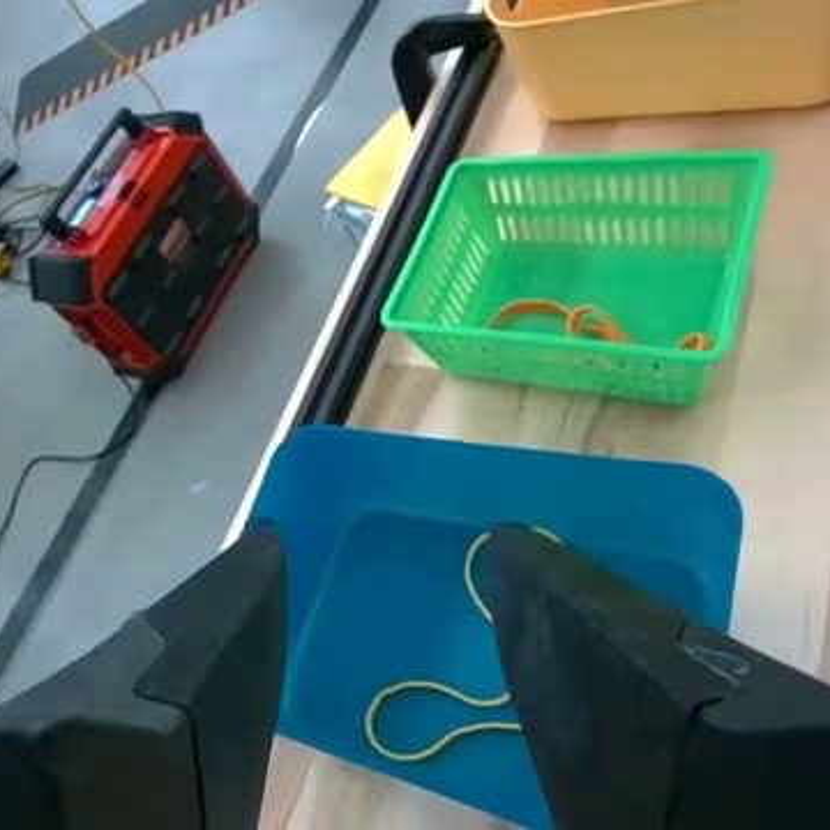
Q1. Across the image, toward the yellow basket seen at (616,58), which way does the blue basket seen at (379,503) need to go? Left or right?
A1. right

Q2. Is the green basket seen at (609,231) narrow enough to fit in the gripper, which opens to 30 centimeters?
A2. yes

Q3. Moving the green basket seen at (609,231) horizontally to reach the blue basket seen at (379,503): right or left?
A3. left

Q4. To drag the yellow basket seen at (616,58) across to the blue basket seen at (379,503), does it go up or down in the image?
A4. down

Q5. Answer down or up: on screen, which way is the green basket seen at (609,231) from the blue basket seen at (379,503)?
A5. up

